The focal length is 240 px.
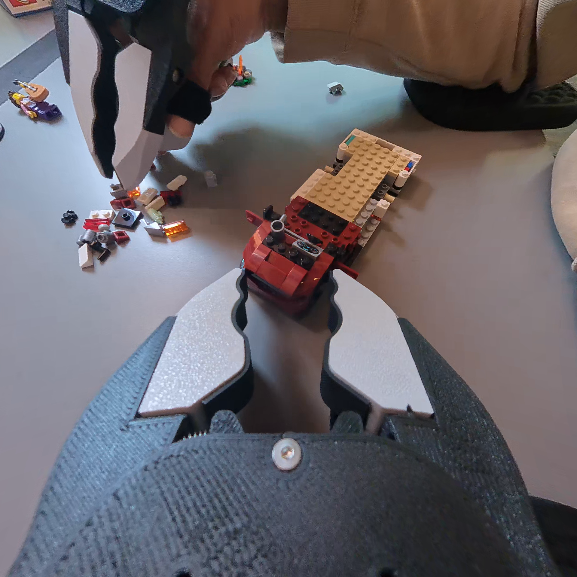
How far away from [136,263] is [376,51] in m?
0.265

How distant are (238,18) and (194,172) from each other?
10.8 centimetres

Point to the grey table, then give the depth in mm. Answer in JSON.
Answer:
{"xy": [437, 312], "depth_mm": 166}

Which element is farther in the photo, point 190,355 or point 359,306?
point 359,306

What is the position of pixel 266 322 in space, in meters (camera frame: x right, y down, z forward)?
(-0.015, 0.022, 0.159)

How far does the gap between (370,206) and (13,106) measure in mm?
370

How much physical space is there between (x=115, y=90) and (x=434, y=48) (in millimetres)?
259

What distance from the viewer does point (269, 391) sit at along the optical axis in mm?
141

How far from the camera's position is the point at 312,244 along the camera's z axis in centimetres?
14.9

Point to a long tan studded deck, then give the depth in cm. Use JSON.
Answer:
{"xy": [355, 178], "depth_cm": 19.1}

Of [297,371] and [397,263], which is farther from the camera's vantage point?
[397,263]

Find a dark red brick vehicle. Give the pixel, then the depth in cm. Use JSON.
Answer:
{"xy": [299, 249], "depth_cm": 13.7}

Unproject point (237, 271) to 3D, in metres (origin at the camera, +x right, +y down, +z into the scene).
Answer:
(-0.025, -0.008, 0.121)

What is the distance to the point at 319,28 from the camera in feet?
0.626

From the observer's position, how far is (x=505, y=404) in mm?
142

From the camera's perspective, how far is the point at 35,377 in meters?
0.139

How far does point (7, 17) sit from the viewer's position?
333mm

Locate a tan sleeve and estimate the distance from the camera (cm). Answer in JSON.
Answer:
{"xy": [406, 37], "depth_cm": 20.0}

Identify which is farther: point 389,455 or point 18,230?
point 18,230

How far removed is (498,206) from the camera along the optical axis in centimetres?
21.2

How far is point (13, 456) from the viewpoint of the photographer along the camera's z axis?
123 mm
